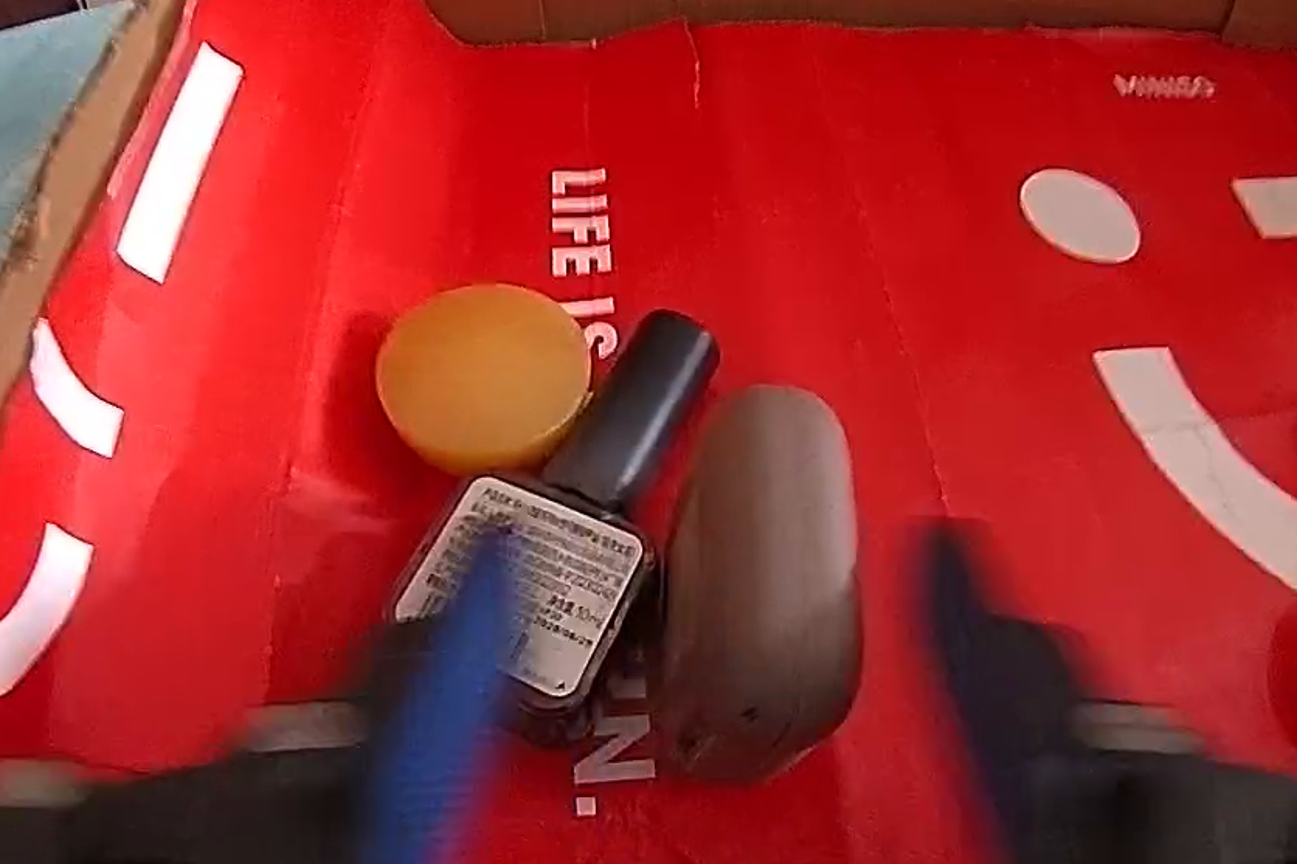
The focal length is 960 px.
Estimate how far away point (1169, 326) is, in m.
0.20
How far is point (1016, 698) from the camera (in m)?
0.08
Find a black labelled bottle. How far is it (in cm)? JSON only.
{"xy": [567, 535], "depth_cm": 13.8}
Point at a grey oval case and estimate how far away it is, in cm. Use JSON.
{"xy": [760, 582], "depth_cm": 11.3}
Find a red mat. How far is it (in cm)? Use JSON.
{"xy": [877, 272], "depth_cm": 20.2}
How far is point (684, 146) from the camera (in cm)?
22.7
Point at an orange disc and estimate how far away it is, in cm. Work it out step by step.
Location: (484, 376)
Endpoints: (374, 390), (592, 366)
Apparent span = √((592 - 374)² + (390 - 366)²) = 219 px
True span ≈ 3.8 cm
Distance from the camera = focal length × true span / apparent span = 960 × 3.8 / 219 = 16.7 cm
